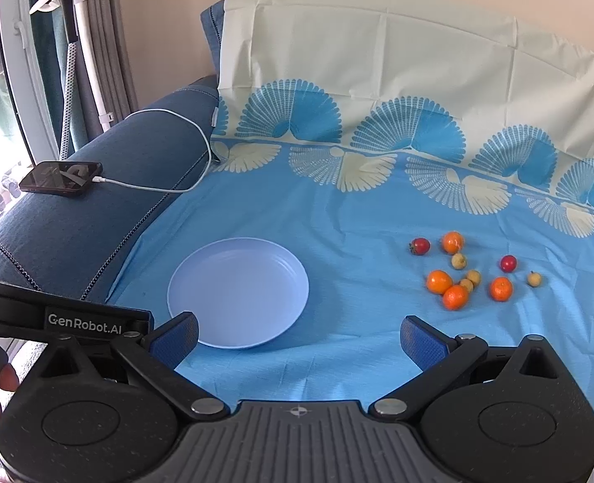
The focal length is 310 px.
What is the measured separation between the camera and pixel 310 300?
1.394 ft

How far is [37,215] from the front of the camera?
327 mm

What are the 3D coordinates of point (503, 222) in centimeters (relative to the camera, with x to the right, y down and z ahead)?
(42.4, -3.9, 53.6)

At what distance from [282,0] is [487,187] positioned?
2.107 feet

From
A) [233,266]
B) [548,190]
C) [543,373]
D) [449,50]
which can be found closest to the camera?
[543,373]

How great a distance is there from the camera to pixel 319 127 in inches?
27.69

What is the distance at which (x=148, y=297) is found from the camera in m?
0.418

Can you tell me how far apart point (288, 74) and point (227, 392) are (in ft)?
2.148

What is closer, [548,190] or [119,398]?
[119,398]

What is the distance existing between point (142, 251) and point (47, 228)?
7.35 inches

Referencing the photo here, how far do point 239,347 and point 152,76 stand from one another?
1.019m

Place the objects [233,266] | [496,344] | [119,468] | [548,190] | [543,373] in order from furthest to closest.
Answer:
1. [548,190]
2. [233,266]
3. [496,344]
4. [543,373]
5. [119,468]

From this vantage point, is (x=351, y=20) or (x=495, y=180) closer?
(x=351, y=20)

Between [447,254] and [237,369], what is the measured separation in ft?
1.236

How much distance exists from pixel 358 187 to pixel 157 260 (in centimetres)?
41.1

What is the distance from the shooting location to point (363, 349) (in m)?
0.349

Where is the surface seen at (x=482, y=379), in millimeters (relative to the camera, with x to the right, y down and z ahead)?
(57, 42, 76)

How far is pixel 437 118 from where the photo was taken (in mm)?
619

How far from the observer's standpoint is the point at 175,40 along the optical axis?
0.806 metres

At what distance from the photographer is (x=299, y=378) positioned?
1.095ft

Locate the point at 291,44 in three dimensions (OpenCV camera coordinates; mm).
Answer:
(-14, -452, 613)

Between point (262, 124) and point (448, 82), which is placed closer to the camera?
point (448, 82)

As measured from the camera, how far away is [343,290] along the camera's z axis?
438 millimetres
